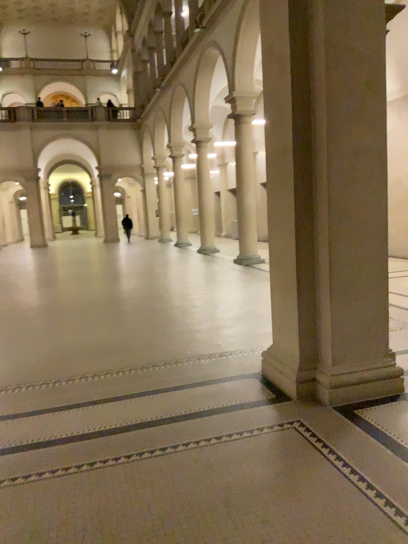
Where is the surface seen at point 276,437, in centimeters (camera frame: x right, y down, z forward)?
(51, 120, 315)

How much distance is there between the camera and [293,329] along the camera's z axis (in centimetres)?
386

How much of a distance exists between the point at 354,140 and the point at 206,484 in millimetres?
2694

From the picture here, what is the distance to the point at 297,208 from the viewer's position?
3762 mm

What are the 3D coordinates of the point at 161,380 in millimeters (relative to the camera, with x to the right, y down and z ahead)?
(-398, 1096, 4328)

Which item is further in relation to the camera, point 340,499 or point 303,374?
point 303,374

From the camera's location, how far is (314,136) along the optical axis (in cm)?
361

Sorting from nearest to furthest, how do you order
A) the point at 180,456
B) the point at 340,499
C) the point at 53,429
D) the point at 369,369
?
the point at 340,499 < the point at 180,456 < the point at 53,429 < the point at 369,369

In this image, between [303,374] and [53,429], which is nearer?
[53,429]

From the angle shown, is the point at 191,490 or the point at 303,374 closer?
the point at 191,490

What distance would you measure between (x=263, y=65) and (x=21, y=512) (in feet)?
11.8

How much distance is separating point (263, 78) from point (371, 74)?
2.83 feet

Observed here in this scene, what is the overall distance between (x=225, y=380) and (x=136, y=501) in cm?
183

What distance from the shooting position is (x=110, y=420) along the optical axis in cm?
357

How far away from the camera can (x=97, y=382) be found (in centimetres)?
438

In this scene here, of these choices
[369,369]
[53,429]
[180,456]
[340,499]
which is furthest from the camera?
[369,369]

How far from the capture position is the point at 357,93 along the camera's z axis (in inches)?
137

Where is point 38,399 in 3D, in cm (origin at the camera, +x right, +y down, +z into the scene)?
(-148, 120, 405)

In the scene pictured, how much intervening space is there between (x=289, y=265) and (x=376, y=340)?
95cm

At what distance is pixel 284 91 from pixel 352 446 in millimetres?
2744

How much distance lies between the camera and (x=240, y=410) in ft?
11.9

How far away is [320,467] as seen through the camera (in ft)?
9.03

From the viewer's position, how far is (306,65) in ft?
11.7
